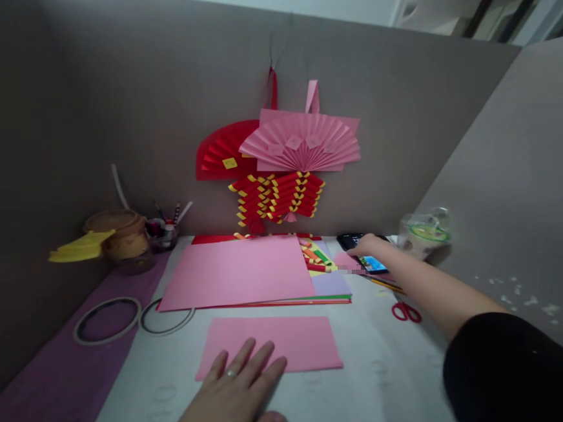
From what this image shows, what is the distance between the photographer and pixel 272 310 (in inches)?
15.44

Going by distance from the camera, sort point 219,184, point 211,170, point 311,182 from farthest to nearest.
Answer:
1. point 219,184
2. point 311,182
3. point 211,170

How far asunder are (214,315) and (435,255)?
1.807 ft

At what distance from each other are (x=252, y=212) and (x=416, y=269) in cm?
36.1

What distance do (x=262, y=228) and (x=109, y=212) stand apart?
0.334 metres

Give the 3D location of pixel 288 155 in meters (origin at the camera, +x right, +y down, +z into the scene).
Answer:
(0.014, -0.151, 0.410)

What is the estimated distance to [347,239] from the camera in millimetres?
606

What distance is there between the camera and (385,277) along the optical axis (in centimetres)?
49.2

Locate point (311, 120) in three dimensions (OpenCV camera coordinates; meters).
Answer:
(0.058, -0.231, 0.383)

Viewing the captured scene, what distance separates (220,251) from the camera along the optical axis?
512mm

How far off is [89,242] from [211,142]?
0.924 feet

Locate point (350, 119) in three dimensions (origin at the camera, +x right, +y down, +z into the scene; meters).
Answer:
(0.139, -0.248, 0.405)

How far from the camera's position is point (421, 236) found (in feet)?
1.597

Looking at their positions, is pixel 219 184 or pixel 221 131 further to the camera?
pixel 219 184

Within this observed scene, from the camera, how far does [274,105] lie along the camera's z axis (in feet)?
1.175

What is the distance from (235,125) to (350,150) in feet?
0.825

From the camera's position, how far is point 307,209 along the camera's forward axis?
0.515 metres

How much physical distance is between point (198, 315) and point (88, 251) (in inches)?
8.94

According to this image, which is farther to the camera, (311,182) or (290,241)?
(290,241)

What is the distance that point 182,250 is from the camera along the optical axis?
52.4 cm

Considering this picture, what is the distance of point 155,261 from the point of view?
0.497 meters

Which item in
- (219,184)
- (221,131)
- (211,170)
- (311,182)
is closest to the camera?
(221,131)

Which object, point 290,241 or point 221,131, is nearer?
point 221,131
